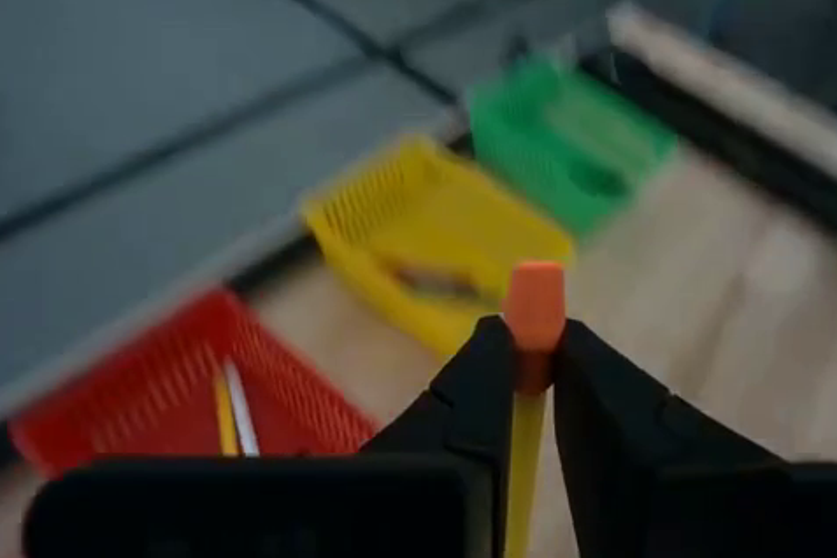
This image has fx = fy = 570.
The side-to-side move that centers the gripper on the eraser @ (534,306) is 0.002 m to the left.
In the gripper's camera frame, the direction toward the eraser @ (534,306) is up.
